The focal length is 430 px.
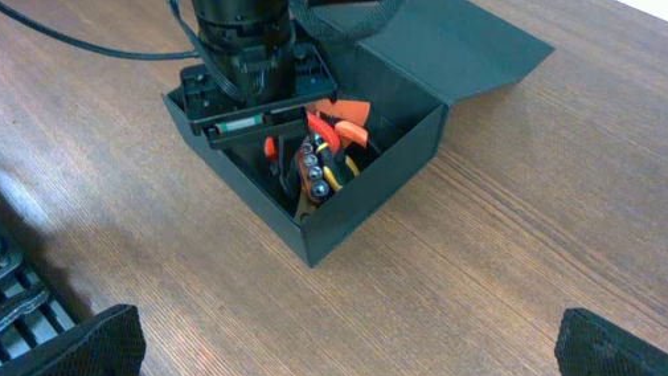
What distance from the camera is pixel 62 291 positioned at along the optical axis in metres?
0.396

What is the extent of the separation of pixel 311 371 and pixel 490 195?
0.238 m

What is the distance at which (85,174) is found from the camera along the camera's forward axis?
0.462 meters

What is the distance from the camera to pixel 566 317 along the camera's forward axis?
9.3 centimetres

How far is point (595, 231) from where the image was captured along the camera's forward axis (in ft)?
1.328

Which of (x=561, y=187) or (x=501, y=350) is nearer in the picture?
(x=501, y=350)

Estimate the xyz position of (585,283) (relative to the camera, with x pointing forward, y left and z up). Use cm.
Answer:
(37.8, -22.6, -8.6)

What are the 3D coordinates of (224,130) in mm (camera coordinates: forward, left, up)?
(293, 74, 39)

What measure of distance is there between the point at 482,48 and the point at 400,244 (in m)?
0.299

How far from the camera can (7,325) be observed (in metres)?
0.358

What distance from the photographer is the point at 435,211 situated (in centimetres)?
42.2

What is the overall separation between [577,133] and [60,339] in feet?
1.679

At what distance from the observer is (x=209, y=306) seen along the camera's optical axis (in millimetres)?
383

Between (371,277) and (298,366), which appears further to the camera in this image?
(371,277)

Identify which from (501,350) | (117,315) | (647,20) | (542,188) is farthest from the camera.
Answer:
(647,20)

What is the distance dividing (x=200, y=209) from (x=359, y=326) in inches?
7.61

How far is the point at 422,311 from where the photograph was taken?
1.221 feet
